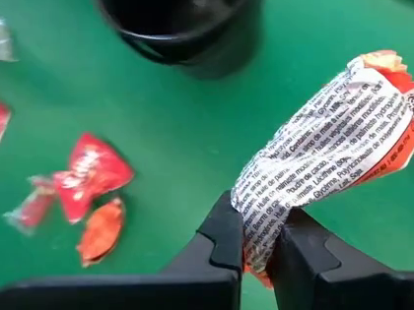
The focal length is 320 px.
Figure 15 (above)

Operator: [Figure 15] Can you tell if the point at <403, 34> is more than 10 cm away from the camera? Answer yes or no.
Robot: Yes.
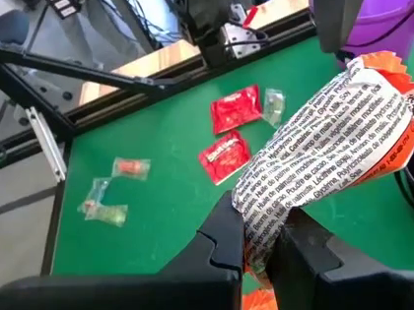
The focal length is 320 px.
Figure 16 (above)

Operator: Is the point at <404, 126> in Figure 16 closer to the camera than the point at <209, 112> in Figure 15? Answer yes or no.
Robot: Yes.
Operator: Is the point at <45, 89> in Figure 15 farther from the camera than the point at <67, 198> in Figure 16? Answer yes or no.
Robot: No.
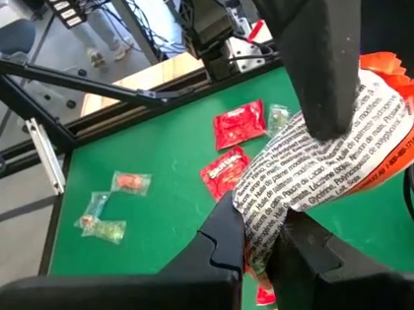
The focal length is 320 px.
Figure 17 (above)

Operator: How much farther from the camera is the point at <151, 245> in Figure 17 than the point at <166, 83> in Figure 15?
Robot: 12.0 cm.
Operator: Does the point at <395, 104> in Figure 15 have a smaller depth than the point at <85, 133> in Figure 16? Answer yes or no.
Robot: Yes.
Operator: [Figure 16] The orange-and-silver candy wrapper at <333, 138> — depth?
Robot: ~7.7 cm.
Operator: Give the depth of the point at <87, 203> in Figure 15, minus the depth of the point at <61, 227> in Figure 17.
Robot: -23.5 cm.
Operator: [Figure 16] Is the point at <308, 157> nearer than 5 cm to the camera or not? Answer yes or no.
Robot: No.
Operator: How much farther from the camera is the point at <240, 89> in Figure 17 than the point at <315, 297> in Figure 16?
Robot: 55.5 cm.
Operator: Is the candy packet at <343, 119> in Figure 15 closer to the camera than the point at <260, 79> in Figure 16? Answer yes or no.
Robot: Yes.
